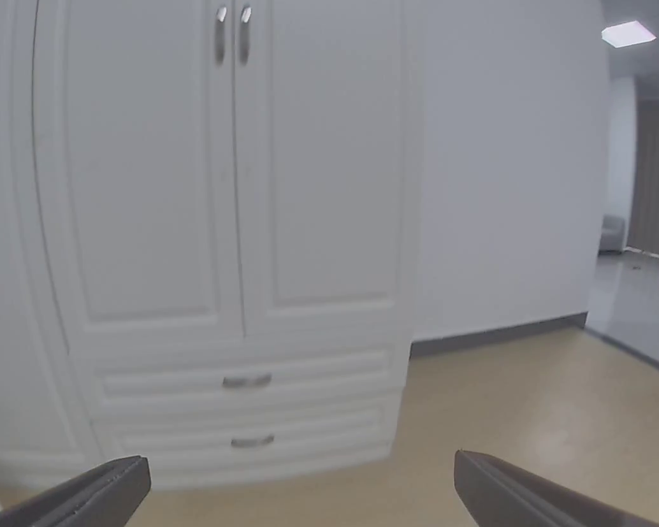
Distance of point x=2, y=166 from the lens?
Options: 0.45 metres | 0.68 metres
0.45 metres
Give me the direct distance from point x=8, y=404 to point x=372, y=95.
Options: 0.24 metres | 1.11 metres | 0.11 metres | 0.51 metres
1.11 metres
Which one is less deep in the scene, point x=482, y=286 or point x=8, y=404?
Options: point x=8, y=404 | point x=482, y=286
point x=8, y=404
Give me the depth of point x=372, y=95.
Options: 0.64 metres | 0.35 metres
0.64 metres
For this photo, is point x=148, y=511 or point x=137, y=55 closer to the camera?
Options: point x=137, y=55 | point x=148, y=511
point x=137, y=55
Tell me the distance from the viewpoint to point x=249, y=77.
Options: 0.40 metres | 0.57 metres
0.57 metres
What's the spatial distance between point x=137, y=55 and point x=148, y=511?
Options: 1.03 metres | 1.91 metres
1.03 metres
